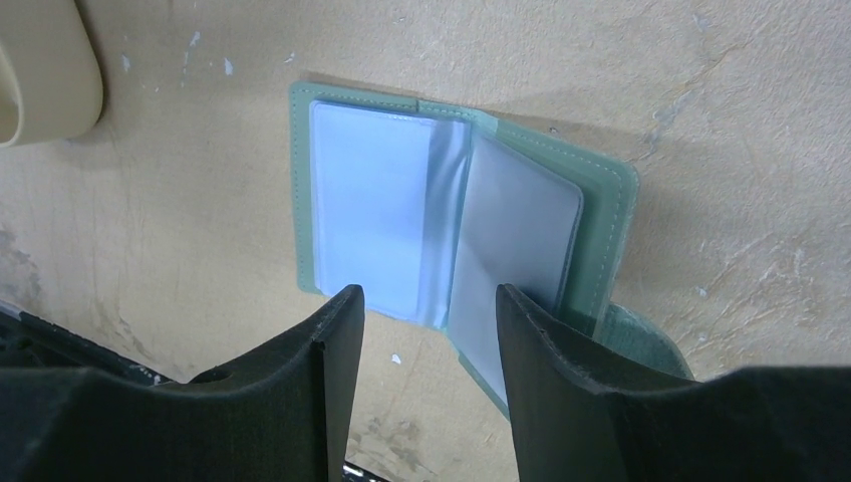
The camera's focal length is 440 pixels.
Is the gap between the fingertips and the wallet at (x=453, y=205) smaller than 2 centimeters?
No.
